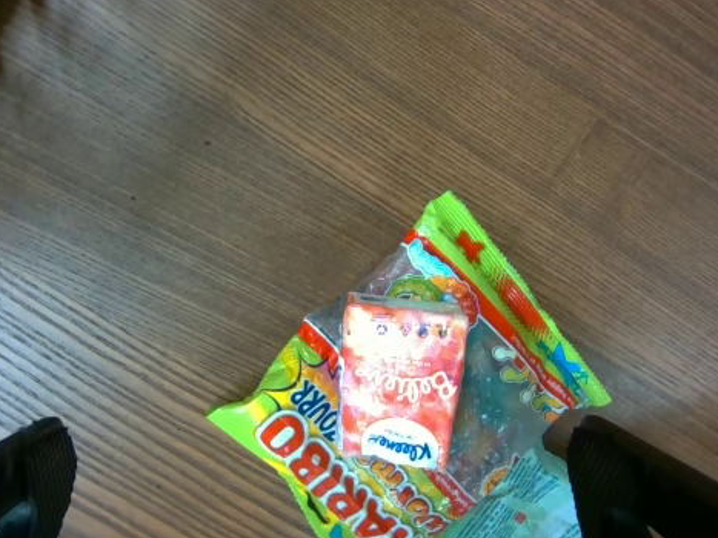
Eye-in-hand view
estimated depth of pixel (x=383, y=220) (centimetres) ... 25.8
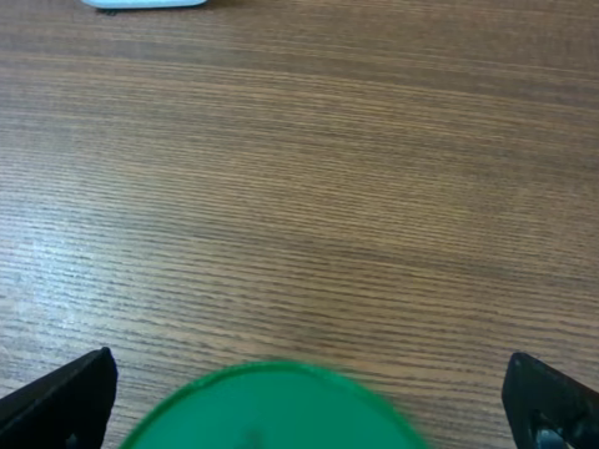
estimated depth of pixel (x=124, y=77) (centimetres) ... 22.4
